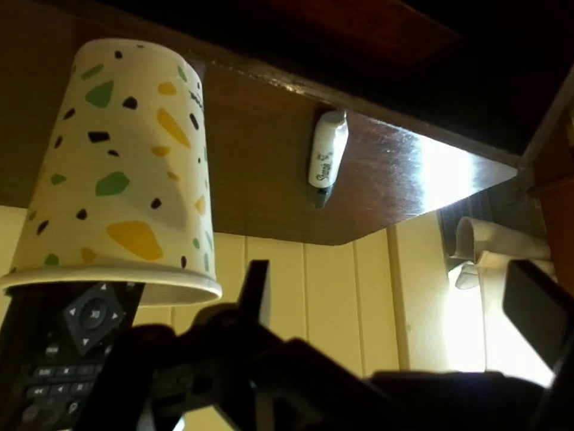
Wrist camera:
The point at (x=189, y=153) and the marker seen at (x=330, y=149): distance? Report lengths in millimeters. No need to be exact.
108 millimeters

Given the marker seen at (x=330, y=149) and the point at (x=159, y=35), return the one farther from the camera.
The marker seen at (x=330, y=149)

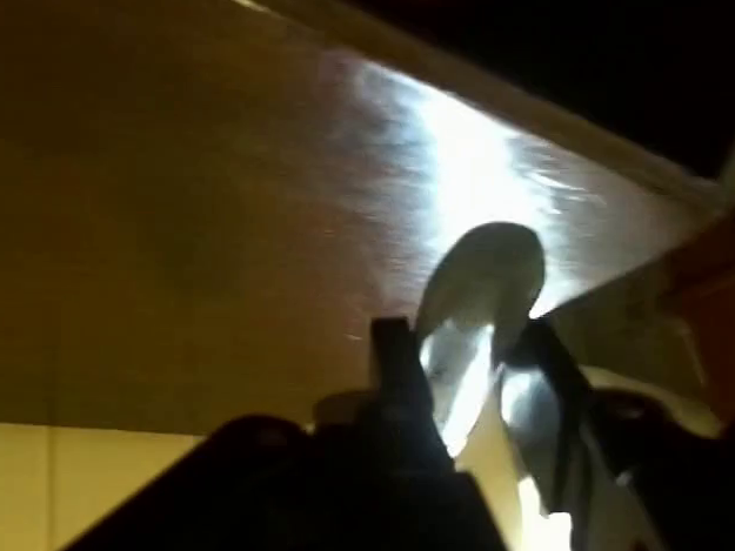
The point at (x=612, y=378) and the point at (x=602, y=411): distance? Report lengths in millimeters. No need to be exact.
592 millimeters

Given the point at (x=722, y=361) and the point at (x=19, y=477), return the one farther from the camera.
The point at (x=722, y=361)

